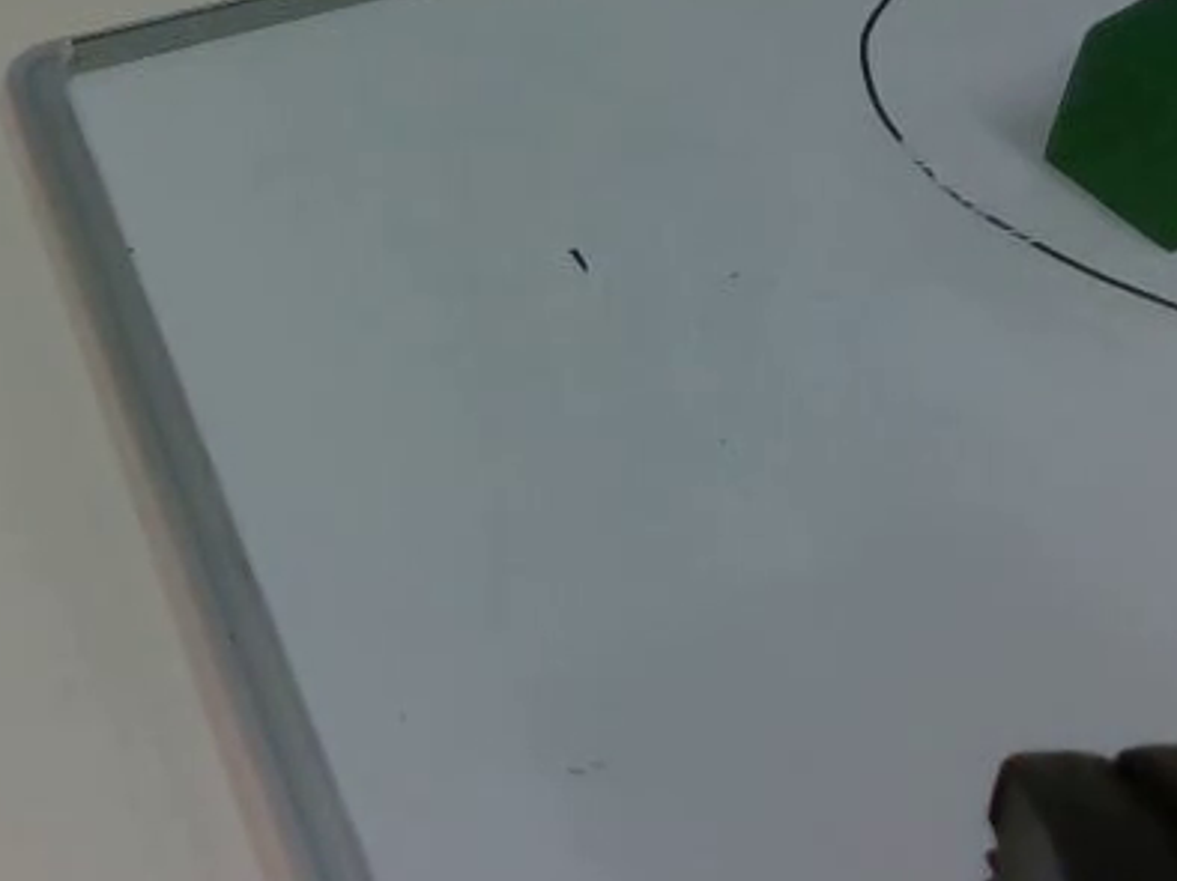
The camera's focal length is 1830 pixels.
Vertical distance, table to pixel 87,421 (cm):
0.0
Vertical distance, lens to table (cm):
37.8
